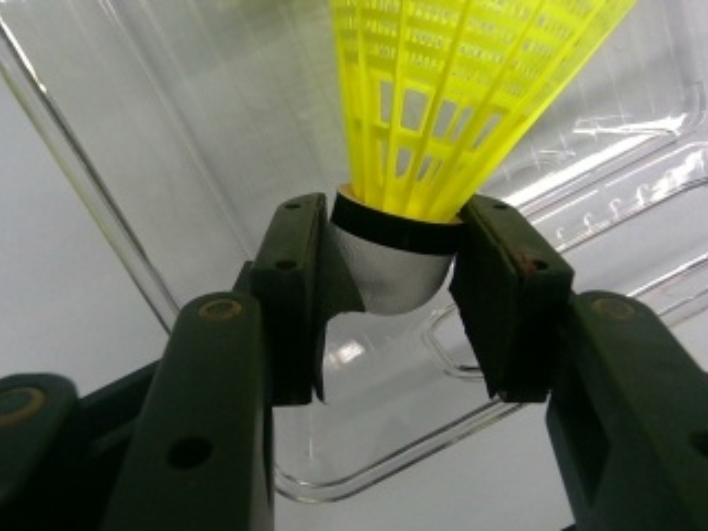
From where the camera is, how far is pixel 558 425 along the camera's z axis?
77 millimetres

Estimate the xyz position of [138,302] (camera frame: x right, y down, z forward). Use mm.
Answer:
(-62, 11, 140)

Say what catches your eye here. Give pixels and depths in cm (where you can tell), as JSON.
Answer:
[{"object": "yellow shuttlecock", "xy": [452, 100], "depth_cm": 8.2}, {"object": "clear plastic tray", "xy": [164, 167]}]

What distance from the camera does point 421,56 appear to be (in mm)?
79

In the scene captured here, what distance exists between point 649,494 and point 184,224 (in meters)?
0.123

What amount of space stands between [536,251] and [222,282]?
0.092 metres

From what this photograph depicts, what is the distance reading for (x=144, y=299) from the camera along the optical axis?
0.140 meters

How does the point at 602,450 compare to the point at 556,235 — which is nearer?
the point at 602,450

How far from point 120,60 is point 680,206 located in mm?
179

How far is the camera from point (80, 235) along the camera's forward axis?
0.436ft

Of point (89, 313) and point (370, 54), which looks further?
point (89, 313)

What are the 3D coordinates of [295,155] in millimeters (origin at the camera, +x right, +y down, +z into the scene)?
(-17, -31, 136)

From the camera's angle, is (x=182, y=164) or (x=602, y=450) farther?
(x=182, y=164)

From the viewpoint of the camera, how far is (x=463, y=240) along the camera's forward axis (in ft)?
0.334

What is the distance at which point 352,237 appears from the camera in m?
0.097

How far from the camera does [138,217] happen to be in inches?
5.28

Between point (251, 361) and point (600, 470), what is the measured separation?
51mm

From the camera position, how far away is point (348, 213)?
0.315ft
